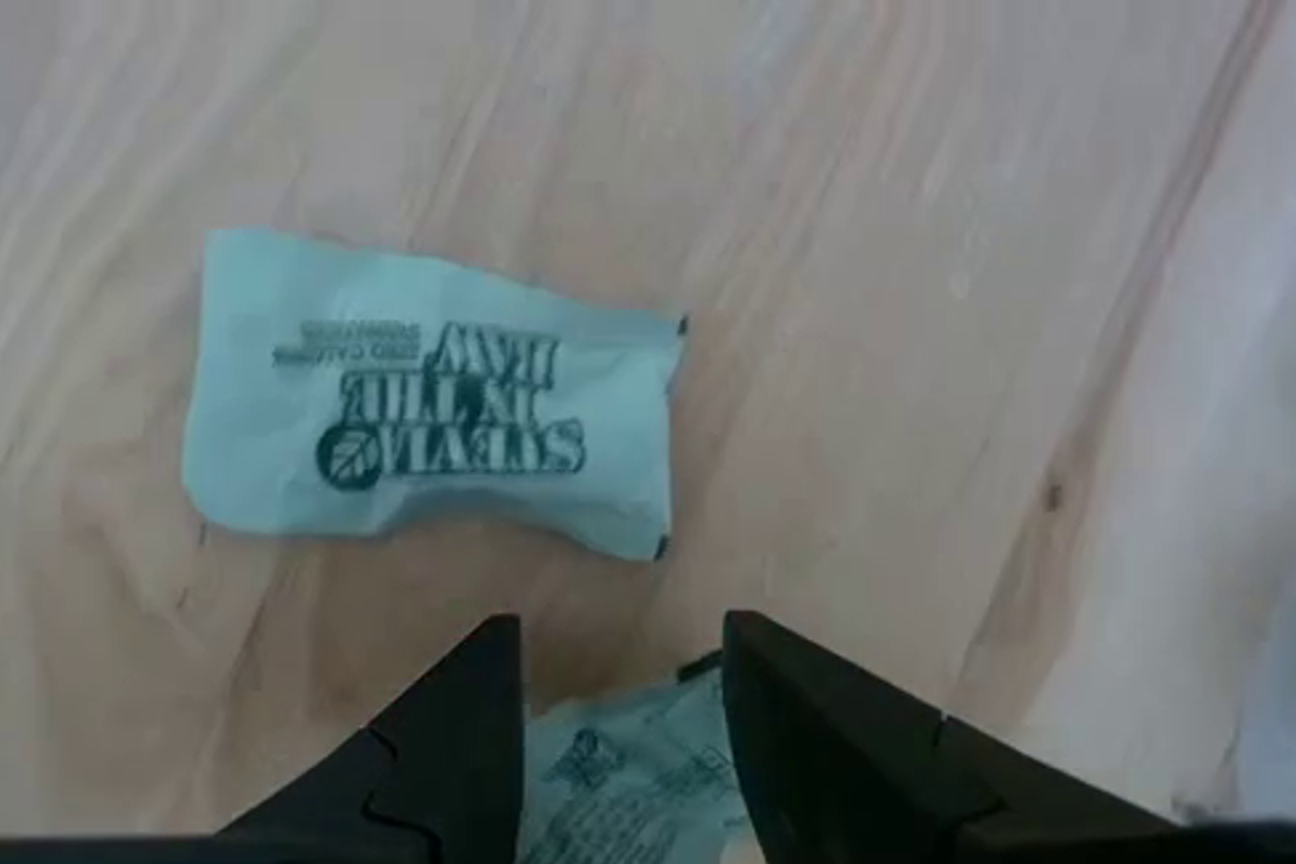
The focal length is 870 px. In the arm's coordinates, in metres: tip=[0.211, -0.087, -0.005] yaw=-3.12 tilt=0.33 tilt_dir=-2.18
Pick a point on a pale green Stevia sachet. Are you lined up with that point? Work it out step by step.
Pale green Stevia sachet: pixel (596, 817)
Where the gripper would land: (601, 625)
Error right in the picture: about -0.003 m
Error up in the picture: about -0.023 m
Picture right, in the arm's axes = (cos(yaw), sin(yaw)) = (cos(-3.12), sin(-3.12)) = (-1.000, -0.022)
Picture up, in the arm's axes = (-sin(yaw), cos(yaw)) = (0.022, -1.000)
Move = error right * picture right + error up * picture up = -0.003 * (-1.000, -0.022) + (-0.023) * (0.022, -1.000) = (0.002, 0.023) m
New position = tip + move = (0.211, -0.087) + (0.002, 0.023) = (0.213, -0.064) m
Length of the move = sqrt(0.002^2 + 0.023^2) = 0.023 m
Lined up (within 0.02 m)? 0.023 >= 0.02, so no
